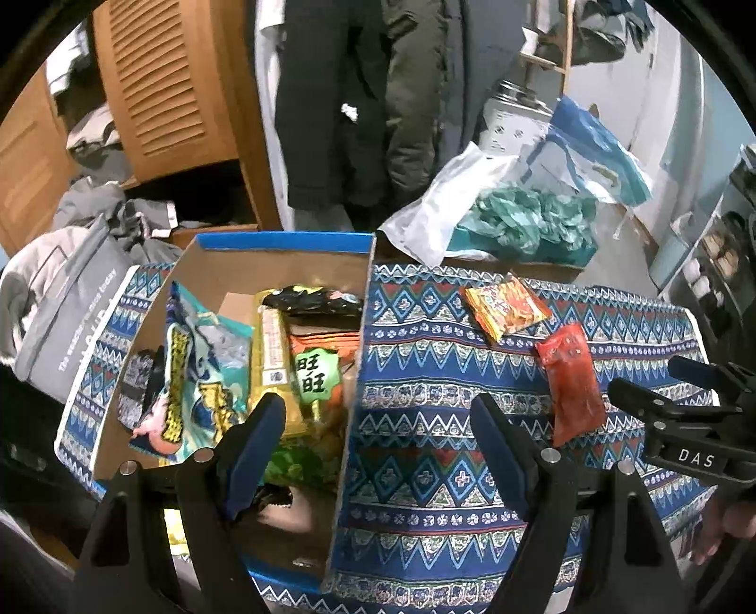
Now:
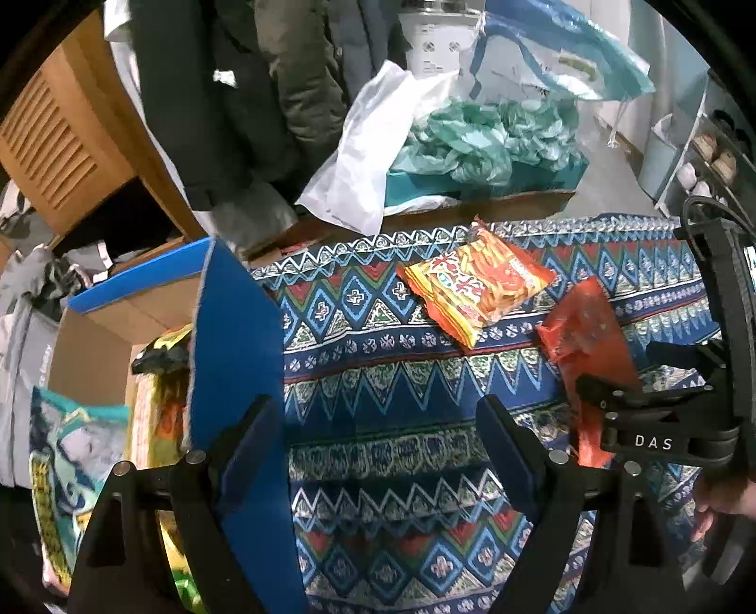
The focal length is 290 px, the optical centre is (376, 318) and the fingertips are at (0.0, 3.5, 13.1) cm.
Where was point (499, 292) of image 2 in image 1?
[517, 314]
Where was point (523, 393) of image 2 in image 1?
[521, 381]
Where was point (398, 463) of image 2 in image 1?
[445, 399]
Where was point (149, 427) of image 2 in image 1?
[280, 340]
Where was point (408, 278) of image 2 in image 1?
[465, 296]
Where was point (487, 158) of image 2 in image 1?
[524, 233]
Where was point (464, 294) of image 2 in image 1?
[498, 309]
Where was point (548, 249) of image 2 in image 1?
[551, 300]
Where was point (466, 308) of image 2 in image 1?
[497, 318]
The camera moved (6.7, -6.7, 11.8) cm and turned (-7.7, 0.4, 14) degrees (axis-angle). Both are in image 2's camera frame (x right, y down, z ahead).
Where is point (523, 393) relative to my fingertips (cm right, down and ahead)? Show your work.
Match in image 1: (521, 381)
Lens distortion: large, but it has little effect on this depth
Without the rotation = (521, 381) rotated by (7.7, -0.4, -14) degrees = (523, 305)
Shift in y = 305 − 393 = -88 px
Pixels from centre = 305 − 318 = -13 px
Depth = (focal length × move down − pixels from centre × move ahead) ÷ shift = (290 × (-6.7) − (-13) × 11.8) ÷ (-88) = (-1943 − (-153.4)) ÷ (-88) = -1789.6 ÷ (-88) = 20.3 cm
Right of the camera ≈ 11.6 cm
Down from the camera ≈ 5.9 cm
Offset = (right, down, depth) − fingertips = (11.6, 5.9, 20.3) − (0.0, 3.5, 13.1) = (11.6, 2.4, 7.2) cm
Between the fingers? no
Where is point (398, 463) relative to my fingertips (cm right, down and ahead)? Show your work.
Match in image 1: (445, 399)
Lens distortion: small
Without the rotation = (445, 399) rotated by (7.7, -0.4, -14) degrees = (454, 340)
Shift in y = 340 − 463 = -123 px
Pixels from centre = 340 − 318 = 22 px
Depth = (focal length × move down − pixels from centre × move ahead) ÷ shift = (290 × (-6.7) − 22 × 11.8) ÷ (-123) = (-1943 − 259.6) ÷ (-123) = -2202.6 ÷ (-123) = 17.9 cm
Right of the camera ≈ 1.5 cm
Down from the camera ≈ 9.8 cm
Offset = (right, down, depth) − fingertips = (1.5, 9.8, 17.9) − (0.0, 3.5, 13.1) = (1.5, 6.3, 4.8) cm
Between the fingers? no
